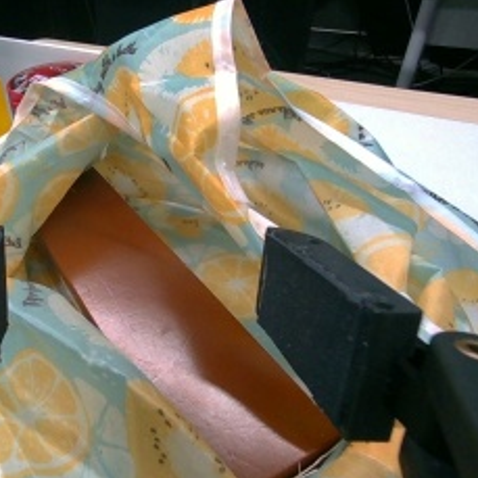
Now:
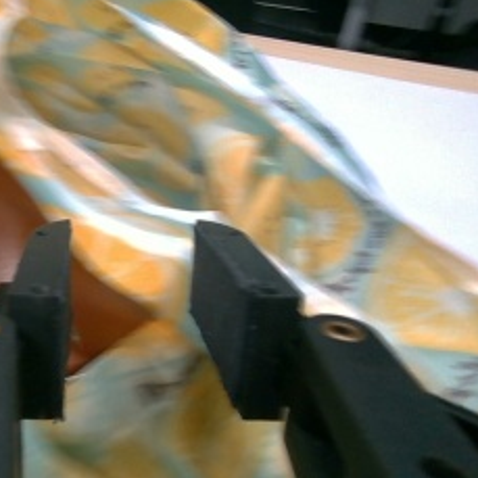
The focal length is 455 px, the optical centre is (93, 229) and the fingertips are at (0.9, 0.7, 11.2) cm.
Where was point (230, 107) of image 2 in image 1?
[373, 202]
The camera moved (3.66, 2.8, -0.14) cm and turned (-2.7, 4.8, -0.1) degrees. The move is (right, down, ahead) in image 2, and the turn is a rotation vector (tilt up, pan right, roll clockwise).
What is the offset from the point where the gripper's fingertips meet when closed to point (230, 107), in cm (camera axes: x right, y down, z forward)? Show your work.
Same point in image 1: (373, 202)
Lens distortion: small
Corrected for the turn = (373, 202) rotated by (2.7, -4.8, 0.1) degrees = (324, 183)
Parallax in x = 324 - 230 = 94 px
Pixels from centre = 324 - 93 = 231 px
Depth = (focal length * move right - pixels from centre * move ahead) / parallax = (455 * 3.66 - 231 * (-0.14)) / 94 = (1665.3 - (-32.34)) / 94 = 1697.64 / 94 = 18.1 cm
Right of the camera = (x - centre x) * depth / focal length = (230 - 93) * 18.1 / 455 = 5.4 cm
Down from the camera = (y - centre y) * depth / focal length = (107 - 229) * 18.1 / 455 = -4.9 cm
From the fingertips = (right, down, depth) - fingertips = (5.4, -4.9, 18.1) - (0.9, 0.7, 11.2) = (4.5, -5.6, 6.9) cm
If I closed now, would that point be between the fingertips? no
